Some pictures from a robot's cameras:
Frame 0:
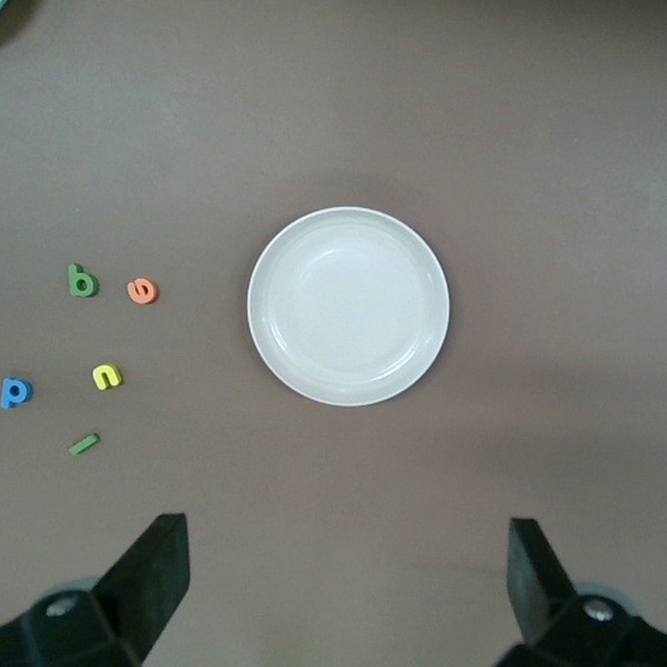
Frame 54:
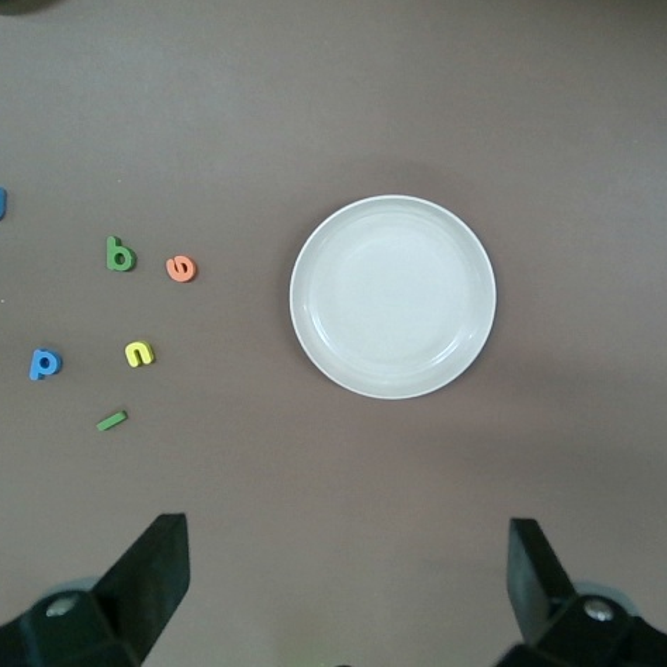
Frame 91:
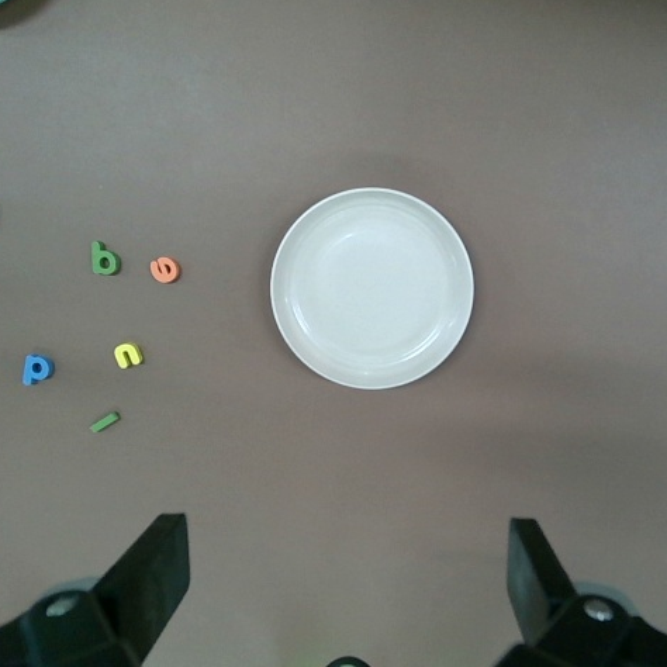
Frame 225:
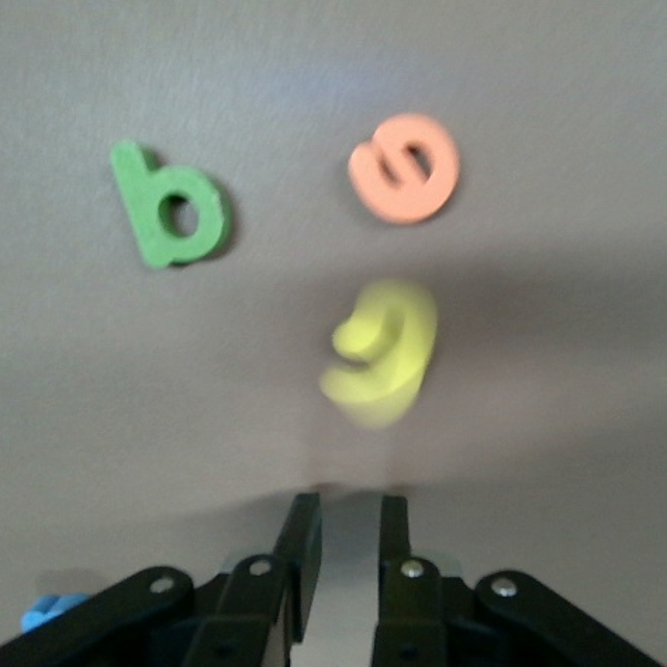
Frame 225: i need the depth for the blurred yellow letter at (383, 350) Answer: Around 15.2 cm.
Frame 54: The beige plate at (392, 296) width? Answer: Something like 19.9 cm.
